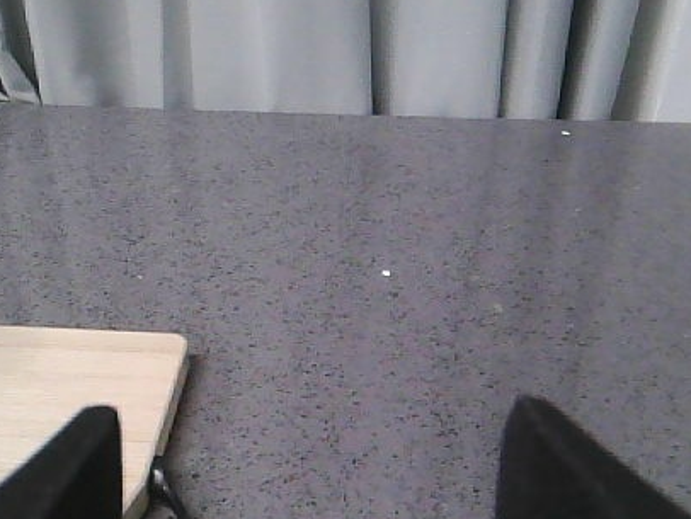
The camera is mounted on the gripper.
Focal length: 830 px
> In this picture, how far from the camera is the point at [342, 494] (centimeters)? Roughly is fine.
Maybe 38 cm.
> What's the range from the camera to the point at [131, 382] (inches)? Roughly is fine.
Roughly 16 in from the viewpoint.
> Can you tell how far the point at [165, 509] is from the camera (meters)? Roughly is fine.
I'd say 0.37 m.
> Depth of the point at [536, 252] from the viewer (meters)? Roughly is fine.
I'd estimate 0.55 m.
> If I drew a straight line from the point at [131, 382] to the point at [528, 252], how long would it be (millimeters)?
My estimate is 275 mm.
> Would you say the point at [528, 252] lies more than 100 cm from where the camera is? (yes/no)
No.
